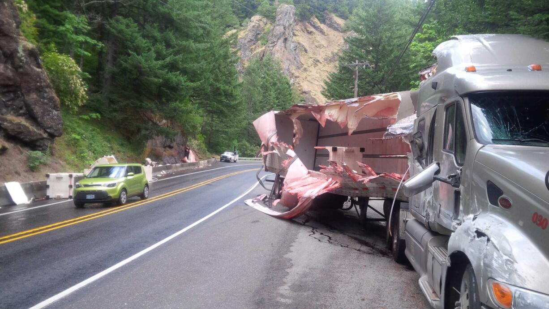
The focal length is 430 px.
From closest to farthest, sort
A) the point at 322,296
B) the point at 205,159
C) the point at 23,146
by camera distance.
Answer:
the point at 322,296 → the point at 23,146 → the point at 205,159

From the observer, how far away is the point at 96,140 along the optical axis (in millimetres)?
29266

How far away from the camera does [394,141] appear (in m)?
11.3

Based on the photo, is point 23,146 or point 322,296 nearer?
point 322,296

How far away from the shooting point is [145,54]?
101 feet

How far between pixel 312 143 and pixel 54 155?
15.5m

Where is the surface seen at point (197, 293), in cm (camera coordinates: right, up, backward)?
(-107, -194, -602)

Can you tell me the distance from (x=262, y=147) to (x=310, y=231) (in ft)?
17.9

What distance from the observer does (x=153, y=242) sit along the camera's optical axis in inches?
367

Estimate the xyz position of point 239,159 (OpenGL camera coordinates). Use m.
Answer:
(-5.74, -0.78, -71.75)

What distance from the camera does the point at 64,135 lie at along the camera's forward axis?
2648 centimetres

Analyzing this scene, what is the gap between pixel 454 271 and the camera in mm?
4320

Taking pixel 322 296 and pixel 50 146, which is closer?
pixel 322 296

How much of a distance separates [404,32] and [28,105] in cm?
2893

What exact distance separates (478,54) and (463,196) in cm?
227

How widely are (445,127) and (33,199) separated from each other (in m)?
17.2

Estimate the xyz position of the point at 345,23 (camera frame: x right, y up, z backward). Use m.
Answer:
(7.18, 13.11, -43.56)

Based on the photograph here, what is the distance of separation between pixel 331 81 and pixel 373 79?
5842 mm

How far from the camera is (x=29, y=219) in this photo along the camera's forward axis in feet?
40.9

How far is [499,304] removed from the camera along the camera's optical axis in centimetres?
321

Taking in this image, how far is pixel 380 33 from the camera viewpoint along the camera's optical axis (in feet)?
122

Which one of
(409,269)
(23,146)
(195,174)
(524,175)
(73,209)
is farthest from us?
(195,174)
